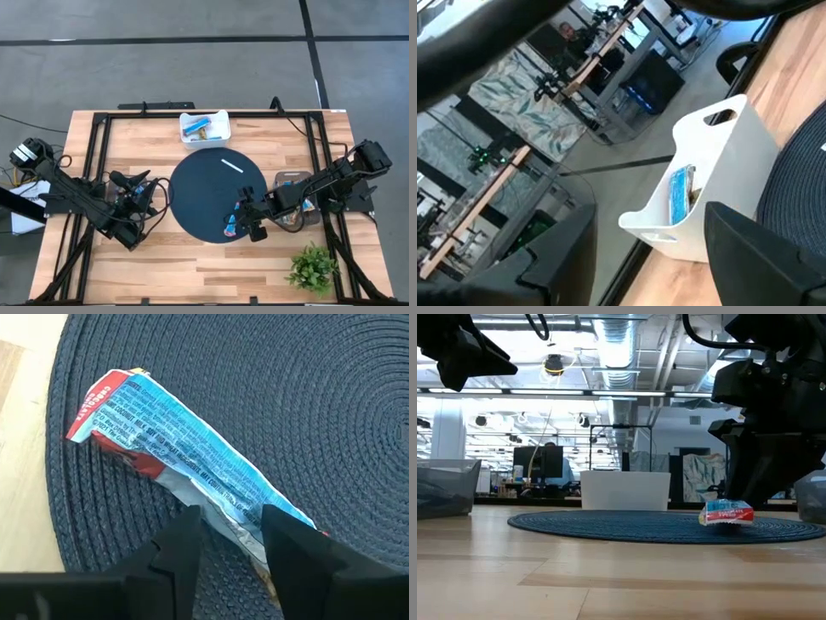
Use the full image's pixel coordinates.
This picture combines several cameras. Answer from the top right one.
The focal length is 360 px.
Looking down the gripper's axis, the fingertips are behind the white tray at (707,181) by 23.0 cm.
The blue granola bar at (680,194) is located 36.1 cm from the end effector's fingertips.
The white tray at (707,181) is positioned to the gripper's right.
